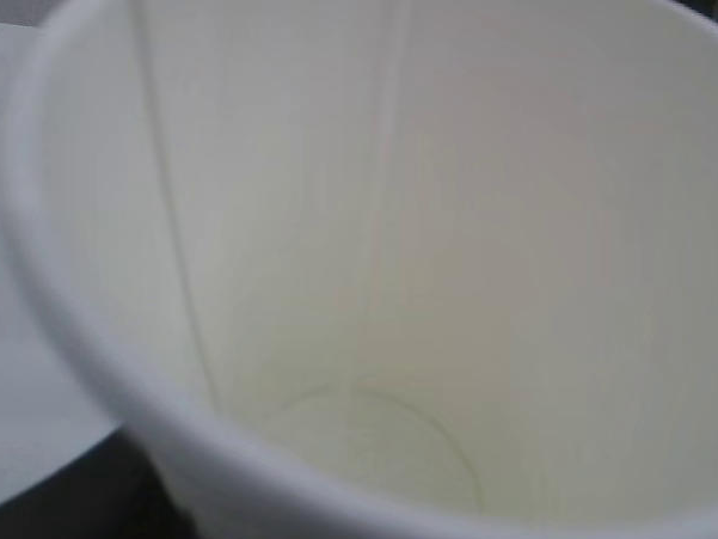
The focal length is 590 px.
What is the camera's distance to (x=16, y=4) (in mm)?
450

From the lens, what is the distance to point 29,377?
0.227 m

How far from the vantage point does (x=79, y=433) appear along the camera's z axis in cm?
21.2

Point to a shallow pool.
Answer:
(369,442)

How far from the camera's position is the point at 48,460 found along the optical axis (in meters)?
0.203

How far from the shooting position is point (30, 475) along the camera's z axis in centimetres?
19.8

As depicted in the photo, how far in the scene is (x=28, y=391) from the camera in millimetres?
222
